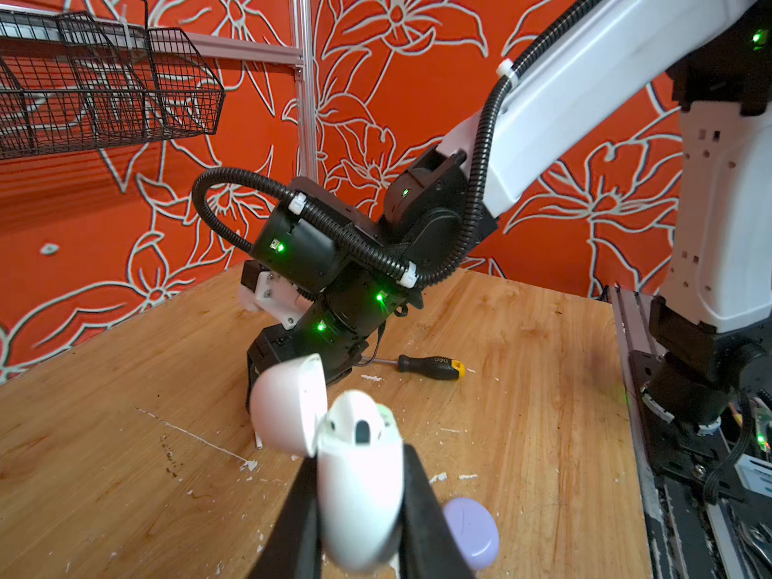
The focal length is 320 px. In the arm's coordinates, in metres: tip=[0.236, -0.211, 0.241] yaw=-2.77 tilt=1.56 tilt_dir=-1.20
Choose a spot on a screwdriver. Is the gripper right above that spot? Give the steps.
Screwdriver: pixel (441, 368)
Going straight down, the gripper lands at: (354, 465)
Gap right in the picture ≈ 0.110 m
Gap up in the picture ≈ 0.269 m
Picture right, in the arm's axes = (cos(yaw), sin(yaw)) = (cos(-2.77), sin(-2.77)) = (-0.932, -0.363)
Picture up, in the arm's axes = (-sin(yaw), cos(yaw)) = (0.363, -0.932)
Move = gap right * picture right + gap up * picture up = 0.110 * (-0.932, -0.363) + 0.269 * (0.363, -0.932) = (-0.005, -0.291) m
New position = tip + move = (0.236, -0.211) + (-0.005, -0.291) = (0.231, -0.502) m
Distance to move = sqrt((-0.005)^2 + (-0.291)^2) = 0.291 m
Lined up (within 0.02 m)? 0.291 >= 0.02, so no
